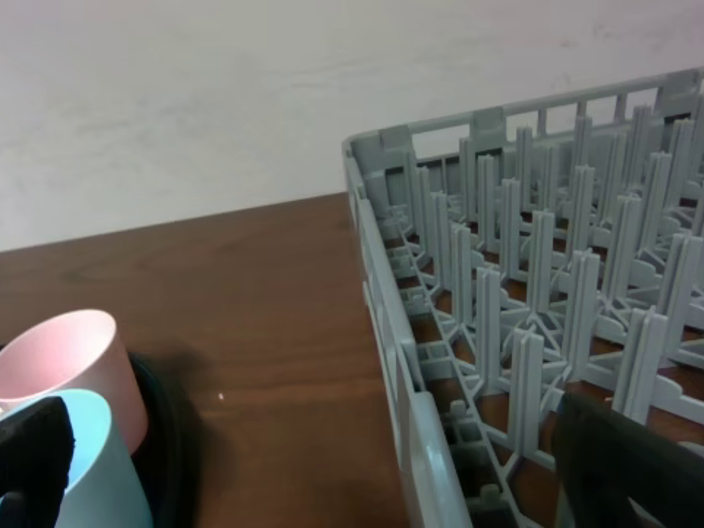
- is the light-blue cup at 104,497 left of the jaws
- Yes.
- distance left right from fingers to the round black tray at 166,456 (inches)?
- Left: 3.4in.
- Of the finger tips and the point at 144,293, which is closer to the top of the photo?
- The point at 144,293.
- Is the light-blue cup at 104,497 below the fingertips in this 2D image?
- Yes.
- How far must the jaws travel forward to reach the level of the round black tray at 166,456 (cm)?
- 13.5cm.
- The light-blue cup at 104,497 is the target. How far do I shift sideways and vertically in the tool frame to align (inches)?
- Left: 3.6in, down: 4.3in.
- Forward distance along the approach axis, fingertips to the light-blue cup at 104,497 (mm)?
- 74mm.
